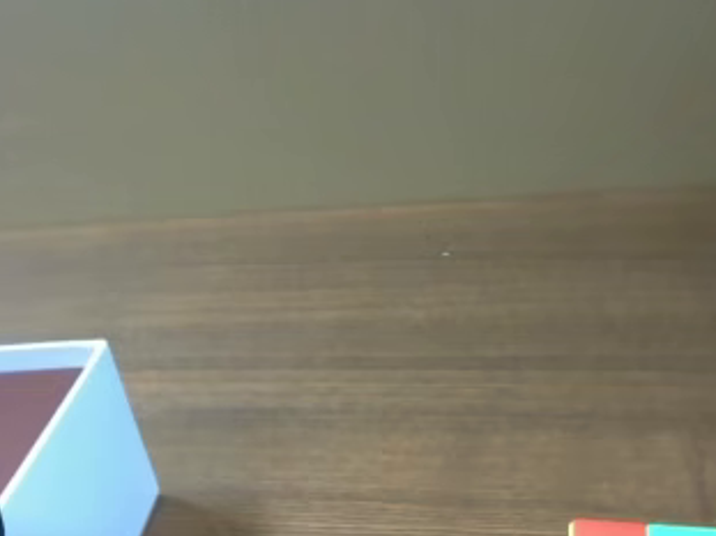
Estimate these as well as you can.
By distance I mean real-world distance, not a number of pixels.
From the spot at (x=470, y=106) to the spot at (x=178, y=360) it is 29.4 cm.
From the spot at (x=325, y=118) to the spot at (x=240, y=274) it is 14.9 cm.
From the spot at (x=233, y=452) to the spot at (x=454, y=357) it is 13.5 cm.
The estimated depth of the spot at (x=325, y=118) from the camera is 61.0 cm.
